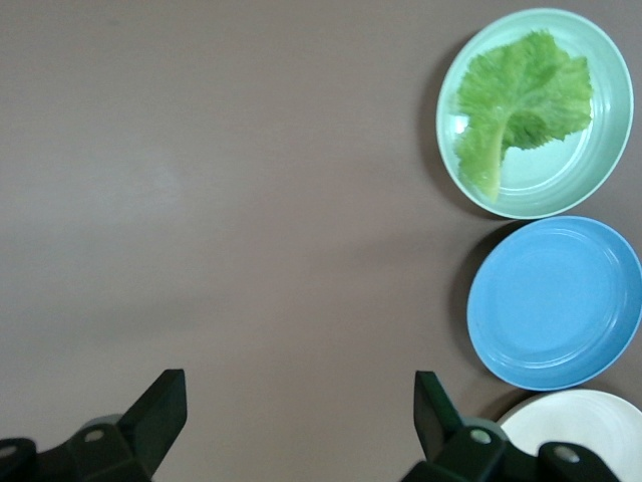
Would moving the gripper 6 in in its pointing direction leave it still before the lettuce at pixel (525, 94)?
yep
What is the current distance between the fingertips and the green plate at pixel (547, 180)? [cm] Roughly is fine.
Distance is 37 cm.
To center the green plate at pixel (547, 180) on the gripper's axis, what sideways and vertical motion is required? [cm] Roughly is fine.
You'd move 25 cm right and 11 cm up.
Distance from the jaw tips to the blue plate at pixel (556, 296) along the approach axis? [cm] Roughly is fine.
Roughly 27 cm.
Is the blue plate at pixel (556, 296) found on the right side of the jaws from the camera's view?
yep
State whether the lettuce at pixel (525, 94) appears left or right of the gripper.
The lettuce at pixel (525, 94)? right.
